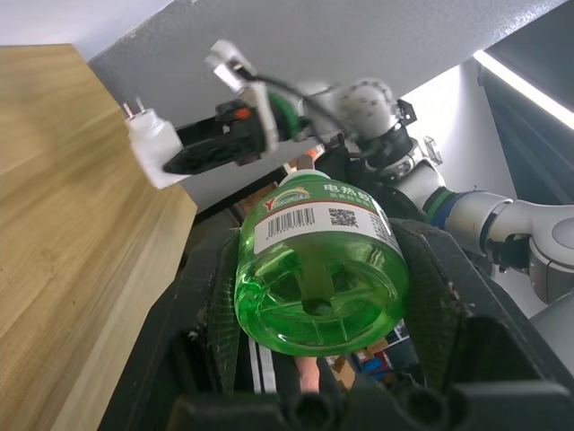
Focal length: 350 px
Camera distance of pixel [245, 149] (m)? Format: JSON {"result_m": 0.337}
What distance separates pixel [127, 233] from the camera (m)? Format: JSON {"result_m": 0.398}
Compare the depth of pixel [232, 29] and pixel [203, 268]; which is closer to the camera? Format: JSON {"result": "pixel [203, 268]"}
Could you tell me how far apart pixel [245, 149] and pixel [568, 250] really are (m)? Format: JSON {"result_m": 0.289}
